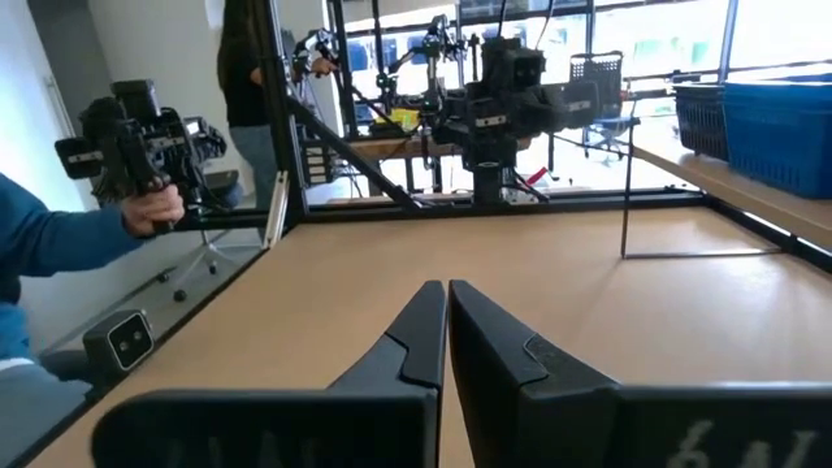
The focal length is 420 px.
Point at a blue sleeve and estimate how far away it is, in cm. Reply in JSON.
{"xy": [53, 241], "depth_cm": 53.5}
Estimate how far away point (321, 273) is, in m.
0.578
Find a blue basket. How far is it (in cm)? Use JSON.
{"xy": [778, 111], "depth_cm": 28.6}
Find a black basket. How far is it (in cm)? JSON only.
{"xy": [700, 115], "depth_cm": 39.6}
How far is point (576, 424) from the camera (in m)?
0.044
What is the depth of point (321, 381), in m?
0.370
